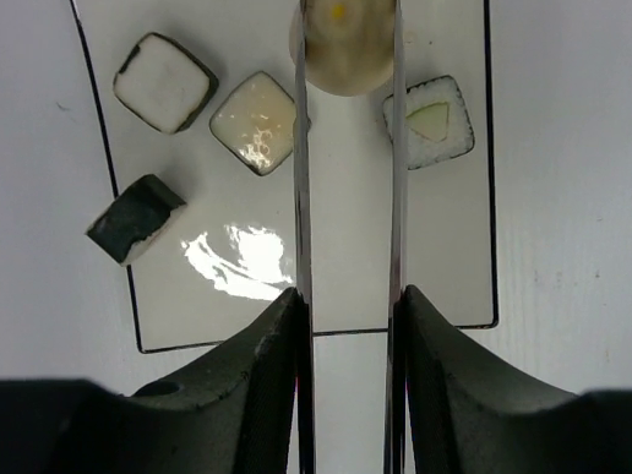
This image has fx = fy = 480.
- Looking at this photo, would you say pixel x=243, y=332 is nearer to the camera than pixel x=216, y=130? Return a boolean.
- True
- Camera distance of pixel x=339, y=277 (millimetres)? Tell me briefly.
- Somewhere near 289 mm.
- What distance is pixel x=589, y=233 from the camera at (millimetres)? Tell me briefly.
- It's roughly 276 mm from the lens.
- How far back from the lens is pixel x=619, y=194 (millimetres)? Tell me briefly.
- I'd say 269 mm.
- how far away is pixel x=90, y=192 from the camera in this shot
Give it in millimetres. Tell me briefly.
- Maybe 300 mm.
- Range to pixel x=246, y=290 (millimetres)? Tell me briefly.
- 296 mm from the camera.
